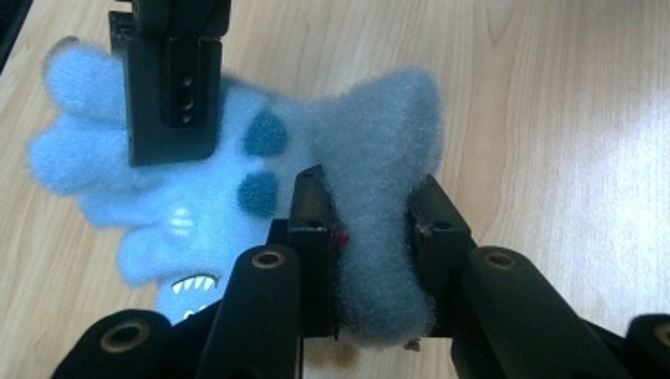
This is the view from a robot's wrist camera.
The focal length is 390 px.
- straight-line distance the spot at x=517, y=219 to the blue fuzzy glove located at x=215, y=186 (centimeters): 16
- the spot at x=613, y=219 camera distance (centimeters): 19
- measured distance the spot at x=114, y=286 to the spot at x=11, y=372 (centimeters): 10
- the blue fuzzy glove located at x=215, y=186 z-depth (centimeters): 12
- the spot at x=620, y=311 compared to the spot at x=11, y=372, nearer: spot at x=620, y=311
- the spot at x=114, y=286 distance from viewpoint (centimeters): 27
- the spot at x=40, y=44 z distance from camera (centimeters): 39
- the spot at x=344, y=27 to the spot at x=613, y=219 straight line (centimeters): 20
